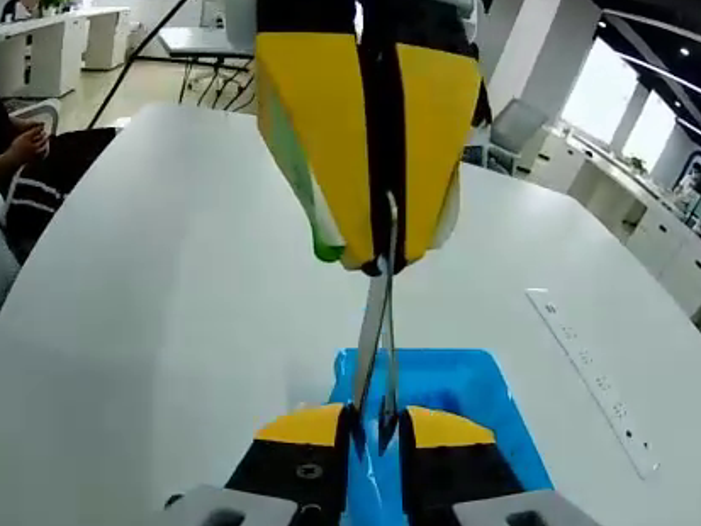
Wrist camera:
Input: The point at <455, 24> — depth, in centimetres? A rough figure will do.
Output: 8 centimetres
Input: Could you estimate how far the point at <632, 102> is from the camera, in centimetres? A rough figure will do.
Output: 380 centimetres
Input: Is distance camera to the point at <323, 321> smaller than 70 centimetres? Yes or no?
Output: Yes
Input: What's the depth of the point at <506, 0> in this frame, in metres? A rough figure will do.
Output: 3.28 metres
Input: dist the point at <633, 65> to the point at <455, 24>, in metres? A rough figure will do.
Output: 6.05 metres
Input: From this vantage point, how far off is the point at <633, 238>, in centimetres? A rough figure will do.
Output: 201 centimetres
